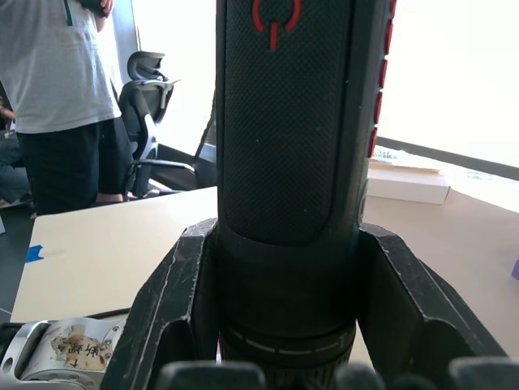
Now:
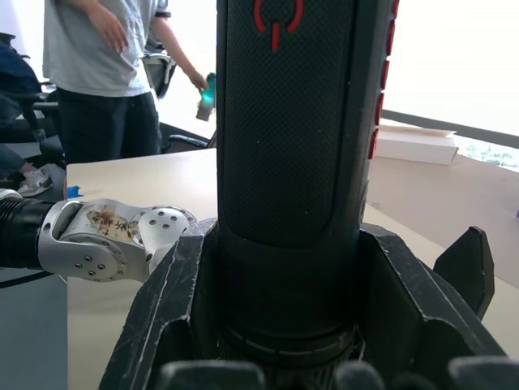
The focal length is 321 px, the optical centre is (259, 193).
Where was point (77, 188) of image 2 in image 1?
[39, 247]
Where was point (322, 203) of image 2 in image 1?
on the gripper
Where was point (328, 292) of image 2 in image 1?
on the gripper
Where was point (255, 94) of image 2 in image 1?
on the gripper
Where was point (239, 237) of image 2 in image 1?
on the gripper
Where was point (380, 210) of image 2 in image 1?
hidden
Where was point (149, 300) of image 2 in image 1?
on the gripper
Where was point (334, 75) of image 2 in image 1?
on the gripper
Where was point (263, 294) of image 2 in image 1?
on the gripper
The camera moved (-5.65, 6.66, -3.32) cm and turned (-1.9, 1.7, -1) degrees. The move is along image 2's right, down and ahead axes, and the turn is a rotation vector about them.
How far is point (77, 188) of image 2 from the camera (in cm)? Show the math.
In image 1: (39, 247)
Lens distortion: small
Without the rotation = (39, 247) rotated by (1.9, -1.7, 1) degrees = (25, 233)
Shift in x = 25 - 77 = -52 px
Pixels from centre = 25 - 259 = -234 px
Depth = (focal length * move right - pixels from centre * move ahead) / shift = (321 * (-5.65) - (-234) * (-3.32)) / (-52) = (-1813.65 - 776.88) / (-52) = -2590.53 / (-52) = 49.8 cm
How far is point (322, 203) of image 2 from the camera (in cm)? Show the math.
In image 1: it moves with the camera, so can't triangulate
Depth by eye ≈ 6.4 cm
